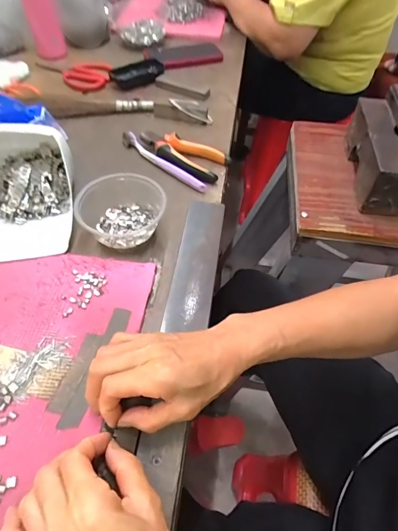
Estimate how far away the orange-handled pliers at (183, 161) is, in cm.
54.4
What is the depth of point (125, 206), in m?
0.42
